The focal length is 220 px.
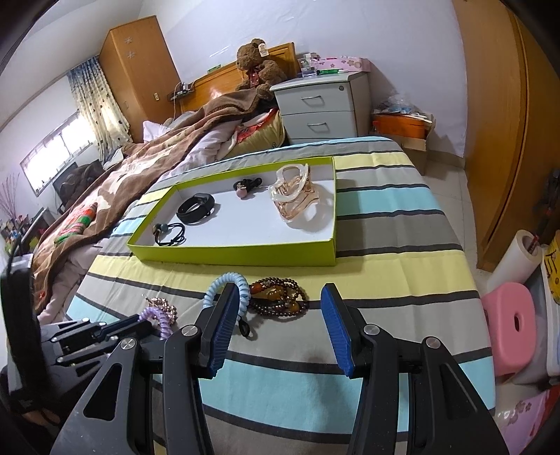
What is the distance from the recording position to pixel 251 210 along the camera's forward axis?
274mm

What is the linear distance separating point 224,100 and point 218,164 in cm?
86.8

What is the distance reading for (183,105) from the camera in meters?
1.816

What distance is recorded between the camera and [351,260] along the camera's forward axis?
183mm

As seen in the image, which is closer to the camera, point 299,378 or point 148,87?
point 299,378

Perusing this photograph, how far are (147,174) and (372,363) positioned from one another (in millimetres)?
938

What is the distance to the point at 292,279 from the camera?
7.36 inches

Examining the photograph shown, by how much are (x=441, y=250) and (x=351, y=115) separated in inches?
33.93

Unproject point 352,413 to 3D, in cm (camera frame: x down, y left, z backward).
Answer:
(11.4, -4.7, -9.6)

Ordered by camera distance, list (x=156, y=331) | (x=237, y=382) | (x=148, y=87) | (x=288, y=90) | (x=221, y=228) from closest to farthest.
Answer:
(x=237, y=382) → (x=156, y=331) → (x=221, y=228) → (x=288, y=90) → (x=148, y=87)

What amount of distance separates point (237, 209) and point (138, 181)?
67.6 centimetres

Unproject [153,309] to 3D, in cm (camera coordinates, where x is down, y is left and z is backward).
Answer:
(7.5, 12.5, -18.0)

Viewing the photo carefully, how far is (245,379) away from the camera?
13.3 centimetres

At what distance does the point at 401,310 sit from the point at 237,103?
1224 mm

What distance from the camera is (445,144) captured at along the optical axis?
94.3cm

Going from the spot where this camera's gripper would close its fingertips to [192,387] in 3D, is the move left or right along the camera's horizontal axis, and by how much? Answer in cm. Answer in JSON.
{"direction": "left", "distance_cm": 2.7}

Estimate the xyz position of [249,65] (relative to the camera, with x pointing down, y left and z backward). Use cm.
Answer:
(-98.5, 16.8, -96.3)

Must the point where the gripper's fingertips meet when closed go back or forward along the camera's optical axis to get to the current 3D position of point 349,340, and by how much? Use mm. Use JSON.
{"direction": "back", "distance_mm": 57}

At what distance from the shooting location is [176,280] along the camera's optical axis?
0.224 meters

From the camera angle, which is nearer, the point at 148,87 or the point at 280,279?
the point at 280,279

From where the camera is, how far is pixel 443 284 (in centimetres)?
13.6

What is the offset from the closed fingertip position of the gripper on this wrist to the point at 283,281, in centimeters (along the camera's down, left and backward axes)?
(0.3, -0.3, -5.1)

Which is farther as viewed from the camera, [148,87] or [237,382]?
[148,87]

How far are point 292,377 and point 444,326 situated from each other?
0.118 meters

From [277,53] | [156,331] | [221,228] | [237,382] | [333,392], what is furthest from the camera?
[277,53]

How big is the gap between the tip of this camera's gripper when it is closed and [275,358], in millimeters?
55

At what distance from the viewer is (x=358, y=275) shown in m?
0.170
